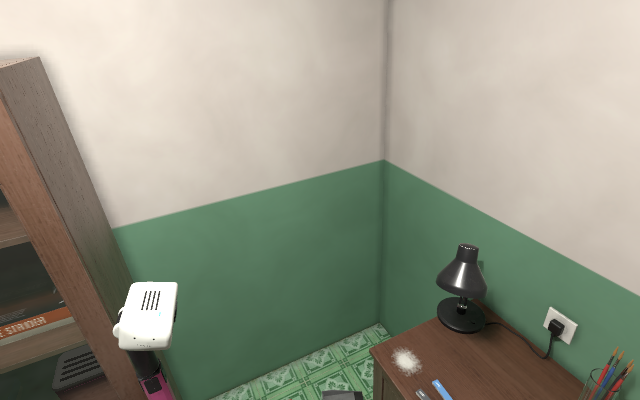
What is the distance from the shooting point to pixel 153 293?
0.688 m

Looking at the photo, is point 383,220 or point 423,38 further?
point 383,220

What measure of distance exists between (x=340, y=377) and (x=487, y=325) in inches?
39.84

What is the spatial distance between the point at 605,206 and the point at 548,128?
0.799 feet

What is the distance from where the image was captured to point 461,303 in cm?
131.9

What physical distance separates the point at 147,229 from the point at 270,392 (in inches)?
45.58

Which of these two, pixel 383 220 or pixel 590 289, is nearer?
pixel 590 289

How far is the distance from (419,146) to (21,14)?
1.370m

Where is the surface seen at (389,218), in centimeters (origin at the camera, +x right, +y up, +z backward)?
(36.6, -9.7, -181.7)

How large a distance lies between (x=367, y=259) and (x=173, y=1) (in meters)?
1.497

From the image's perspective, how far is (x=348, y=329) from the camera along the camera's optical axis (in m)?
2.152

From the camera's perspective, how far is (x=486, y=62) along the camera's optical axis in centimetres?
106.3

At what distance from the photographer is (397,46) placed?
1.414m

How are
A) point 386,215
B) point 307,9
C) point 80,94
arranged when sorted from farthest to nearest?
point 386,215, point 307,9, point 80,94

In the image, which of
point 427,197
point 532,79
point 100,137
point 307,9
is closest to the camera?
point 532,79

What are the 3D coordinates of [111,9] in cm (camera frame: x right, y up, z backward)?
(-62.4, 57.0, -103.2)

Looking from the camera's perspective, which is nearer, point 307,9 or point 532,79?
point 532,79

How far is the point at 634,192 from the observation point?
80.1 cm

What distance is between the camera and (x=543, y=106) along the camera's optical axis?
3.083 feet

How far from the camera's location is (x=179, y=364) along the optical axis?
5.543ft

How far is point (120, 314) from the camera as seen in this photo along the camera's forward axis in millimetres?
674

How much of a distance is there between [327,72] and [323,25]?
0.172m

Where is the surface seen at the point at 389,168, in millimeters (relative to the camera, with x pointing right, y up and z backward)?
(342, 155, -1696)
